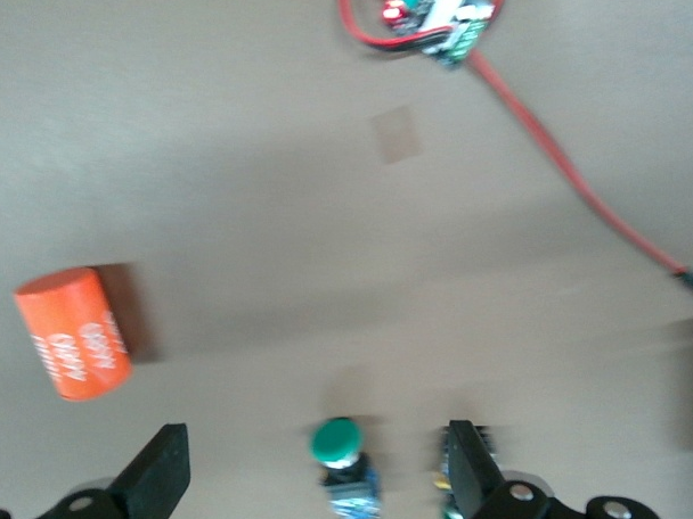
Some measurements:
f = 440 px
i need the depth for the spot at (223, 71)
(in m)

0.259

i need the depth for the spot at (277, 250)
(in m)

0.295

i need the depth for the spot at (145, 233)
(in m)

0.298

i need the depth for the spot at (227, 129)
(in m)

0.270

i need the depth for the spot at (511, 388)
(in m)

0.319

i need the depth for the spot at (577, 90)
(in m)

0.249

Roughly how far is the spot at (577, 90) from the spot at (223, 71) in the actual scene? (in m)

0.203

